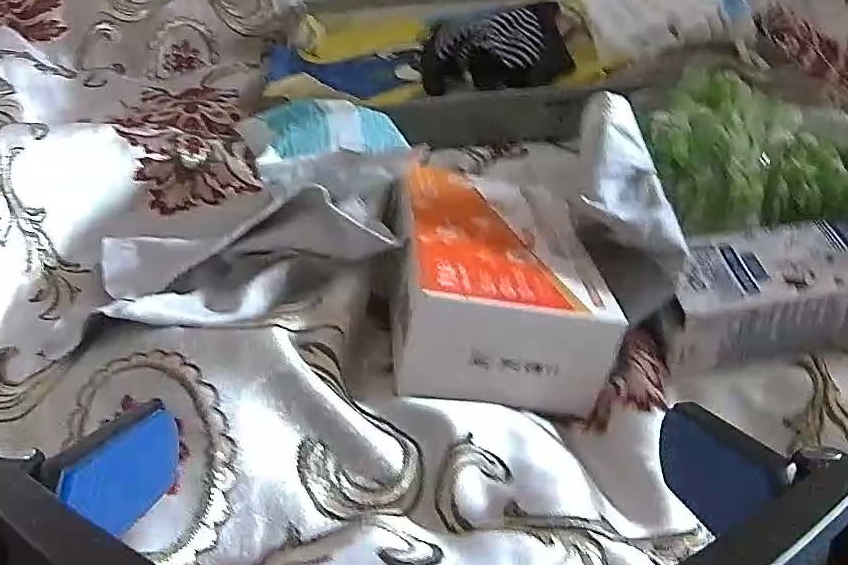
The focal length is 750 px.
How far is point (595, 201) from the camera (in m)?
0.30
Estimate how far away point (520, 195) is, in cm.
36.0
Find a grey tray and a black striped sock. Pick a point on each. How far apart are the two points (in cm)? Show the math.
Grey tray: pixel (491, 115), depth ≈ 45.4 cm
Black striped sock: pixel (496, 50), depth ≈ 47.1 cm
Offset across the image ≈ 4.6 cm
Depth offset = 47.1 - 45.4 = 1.7 cm
Distance = √(offset across the image² + depth offset²) = √(4.6² + 1.7²) = 4.9 cm
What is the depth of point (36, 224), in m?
0.33
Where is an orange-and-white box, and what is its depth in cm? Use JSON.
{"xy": [491, 291], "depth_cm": 26.4}
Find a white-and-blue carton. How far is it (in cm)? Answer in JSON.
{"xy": [770, 286], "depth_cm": 30.4}
